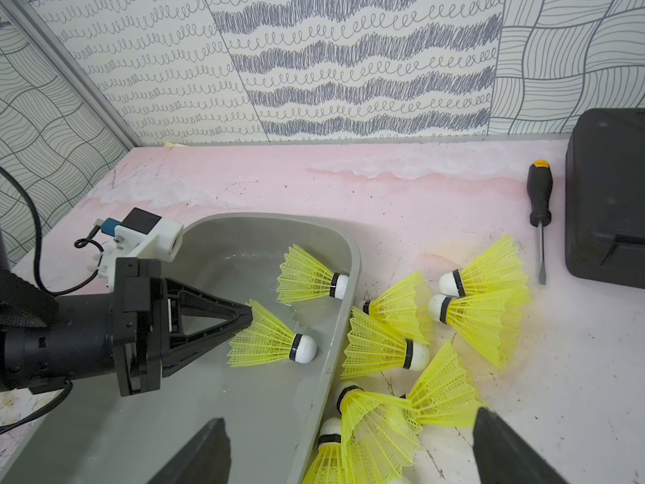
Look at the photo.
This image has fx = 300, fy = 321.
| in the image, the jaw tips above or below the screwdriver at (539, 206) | below |
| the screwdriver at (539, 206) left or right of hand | right |
